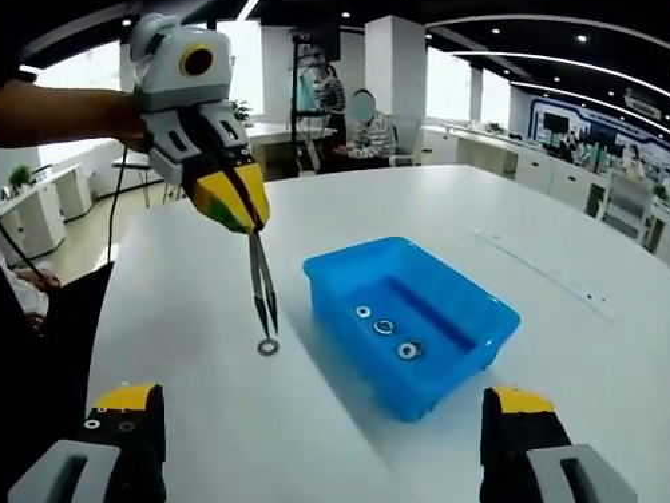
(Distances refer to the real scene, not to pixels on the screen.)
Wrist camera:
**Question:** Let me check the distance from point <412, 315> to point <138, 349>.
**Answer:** 277 millimeters

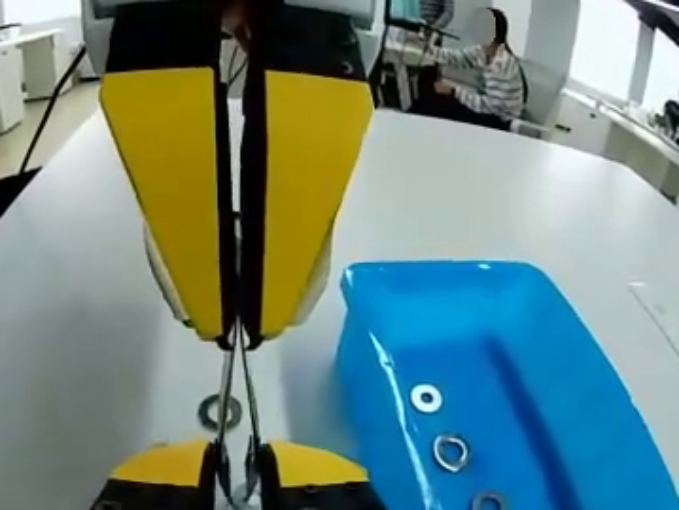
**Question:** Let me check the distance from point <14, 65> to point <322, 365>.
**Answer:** 3560 millimeters

